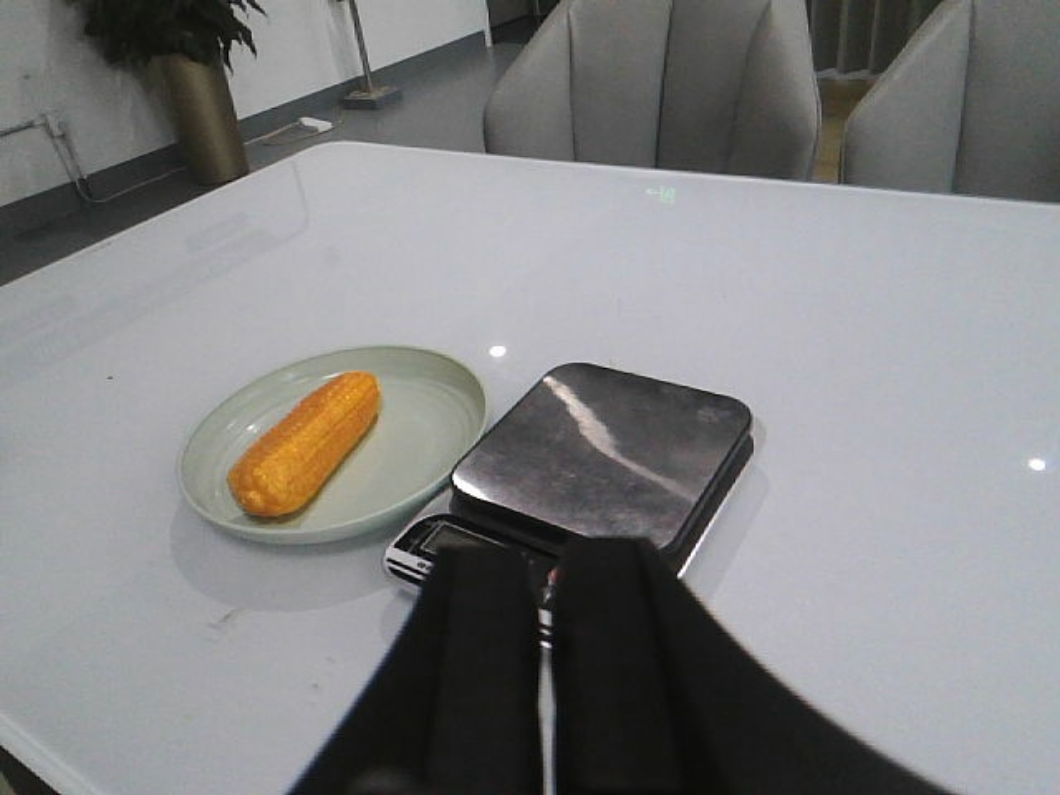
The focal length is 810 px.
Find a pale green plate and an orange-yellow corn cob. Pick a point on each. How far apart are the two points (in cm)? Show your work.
Pale green plate: pixel (433, 414), depth ~ 55.7 cm
Orange-yellow corn cob: pixel (285, 467), depth ~ 47.5 cm
Difference in the image plane ~ 8.1 cm
Depth difference = 55.7 - 47.5 = 8.2 cm
Straight-line distance = sqrt(difference in the image plane**2 + depth difference**2) = sqrt(8.1**2 + 8.2**2) = 11.5 cm
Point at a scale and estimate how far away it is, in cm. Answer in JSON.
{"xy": [605, 451], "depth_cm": 45.5}
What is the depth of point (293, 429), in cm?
49.7
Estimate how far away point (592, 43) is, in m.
1.200
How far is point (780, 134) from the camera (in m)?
1.037
